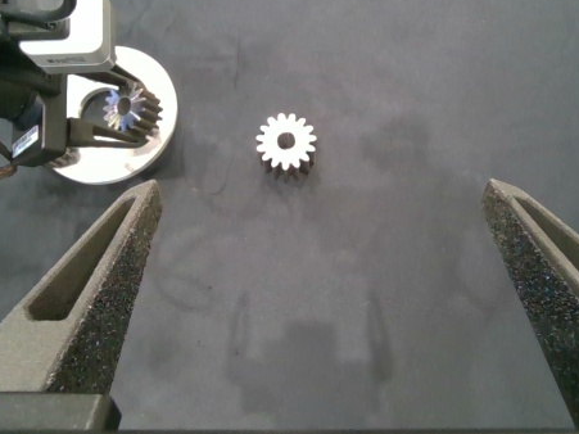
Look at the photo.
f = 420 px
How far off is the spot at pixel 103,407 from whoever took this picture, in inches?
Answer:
Depth: 2.5 inches.
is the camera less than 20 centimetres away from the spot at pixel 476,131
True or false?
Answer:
false
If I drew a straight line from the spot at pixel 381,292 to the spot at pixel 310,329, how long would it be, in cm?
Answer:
~6.7 centimetres
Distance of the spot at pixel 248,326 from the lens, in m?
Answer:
Its depth is about 0.344 metres.
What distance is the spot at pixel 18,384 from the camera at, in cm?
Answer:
Somewhere near 6.6 centimetres.
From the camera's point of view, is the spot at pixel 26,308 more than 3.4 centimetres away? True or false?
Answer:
true
